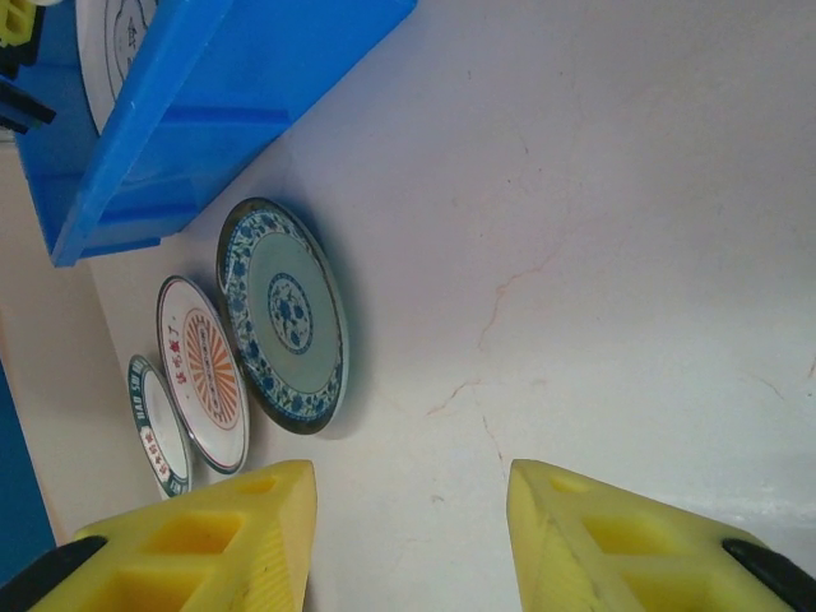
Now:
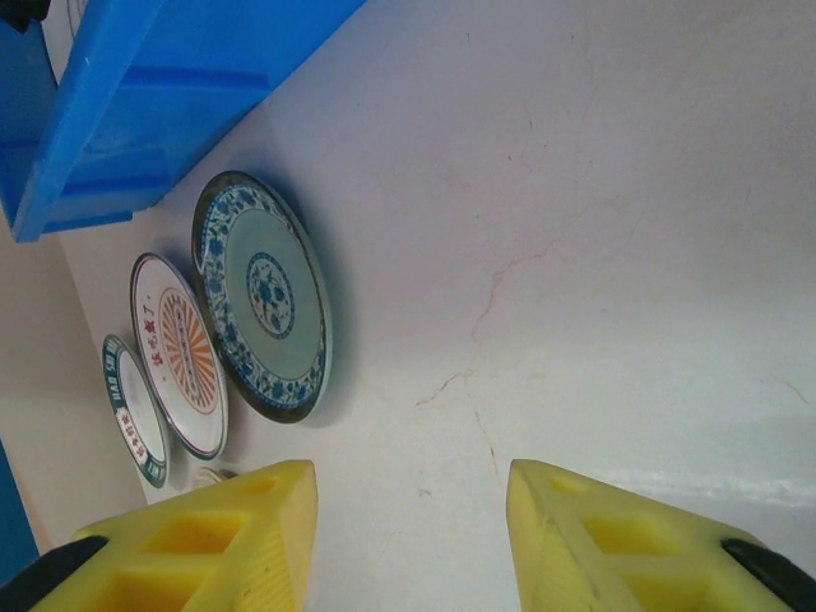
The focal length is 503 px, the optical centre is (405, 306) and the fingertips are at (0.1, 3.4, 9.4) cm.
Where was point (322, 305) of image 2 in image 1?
[339, 321]
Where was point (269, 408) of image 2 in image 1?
[288, 421]
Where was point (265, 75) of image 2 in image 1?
[285, 111]
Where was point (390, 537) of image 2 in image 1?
[405, 545]
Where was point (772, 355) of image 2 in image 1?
[750, 355]
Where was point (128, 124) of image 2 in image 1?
[159, 157]
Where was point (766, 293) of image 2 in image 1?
[742, 300]
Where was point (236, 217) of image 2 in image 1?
[258, 240]
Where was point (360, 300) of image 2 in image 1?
[374, 315]
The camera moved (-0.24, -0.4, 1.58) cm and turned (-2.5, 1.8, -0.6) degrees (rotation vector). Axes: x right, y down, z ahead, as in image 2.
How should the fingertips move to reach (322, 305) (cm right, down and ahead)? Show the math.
Same point in image 1: (339, 321)
Lens distortion: small
Without the rotation = (339, 321) rotated by (2.5, -1.8, 0.6) degrees = (323, 298)
Parallax in y = 298 - 305 = -7 px, too small to triangulate
Depth by eye ~ 24.3 cm
Right of the camera = (x - centre x) * depth / focal length = (322 - 405) * 24.3 / 503 = -4.0 cm
Down from the camera = (y - centre y) * depth / focal length = (305 - 306) * 24.3 / 503 = 0.0 cm
From the fingertips = (right, down, depth) - fingertips = (-4.0, 0.0, 24.3) - (0.1, 3.4, 9.4) = (-4.1, -3.4, 14.9) cm
Would the fingertips close on that exact spot? no
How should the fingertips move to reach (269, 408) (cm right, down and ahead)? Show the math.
Same point in image 1: (288, 421)
Lens distortion: small, but there's too little parallax to triangulate reliably
Depth by eye ~ 31.5 cm
Right of the camera = (x - centre x) * depth / focal length = (269 - 405) * 31.5 / 503 = -8.5 cm
Down from the camera = (y - centre y) * depth / focal length = (408 - 306) * 31.5 / 503 = 6.4 cm
From the fingertips = (right, down, depth) - fingertips = (-8.5, 6.4, 31.5) - (0.1, 3.4, 9.4) = (-8.6, 3.0, 22.1) cm
Would the fingertips close on that exact spot? no
